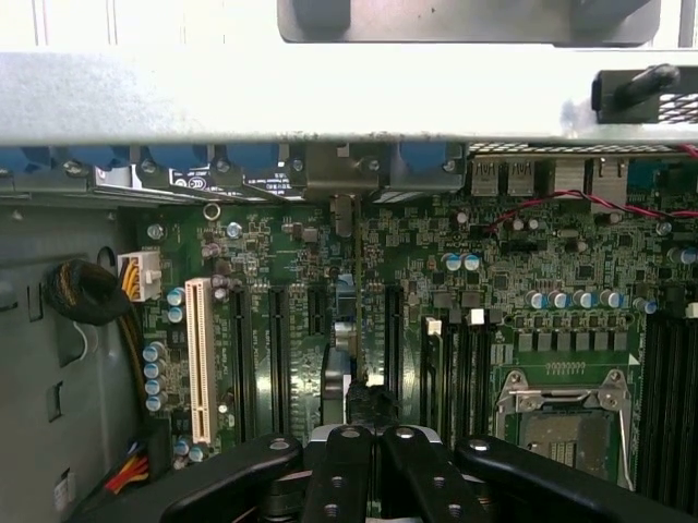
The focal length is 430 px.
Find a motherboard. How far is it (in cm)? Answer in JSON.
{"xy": [495, 304], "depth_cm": 23.1}
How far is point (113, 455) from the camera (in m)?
0.21
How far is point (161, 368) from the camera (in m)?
0.23
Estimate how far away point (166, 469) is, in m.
0.23
